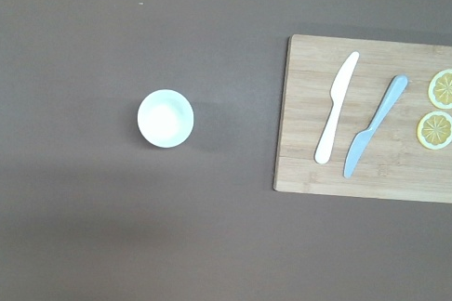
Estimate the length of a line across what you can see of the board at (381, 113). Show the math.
Real span ≈ 23.6 cm
Edges: (376, 197), (387, 42)
Span in the image = √((387 - 376)² + (197 - 42)²) = 155 px
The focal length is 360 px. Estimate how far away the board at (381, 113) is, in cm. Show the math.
Depth = focal length × real span / span in the image = 360 × 23.6 / 155 = 54.8 cm
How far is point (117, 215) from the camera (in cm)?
58.6
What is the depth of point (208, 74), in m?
0.554
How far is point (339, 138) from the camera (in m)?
0.554
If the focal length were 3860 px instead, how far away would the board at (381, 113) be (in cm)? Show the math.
Depth = focal length × real span / span in the image = 3860 × 23.6 / 155 = 587.7 cm
